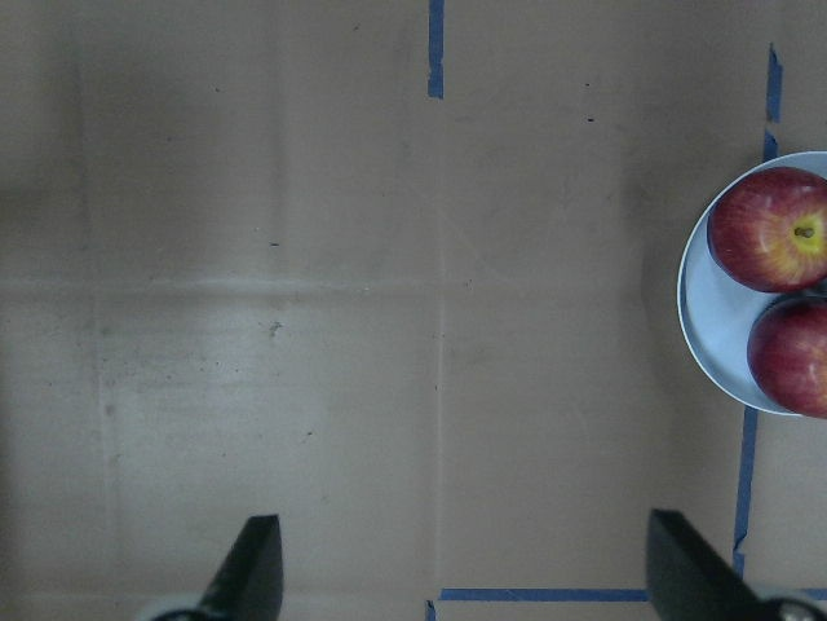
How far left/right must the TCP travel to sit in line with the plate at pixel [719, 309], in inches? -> right by 7.9
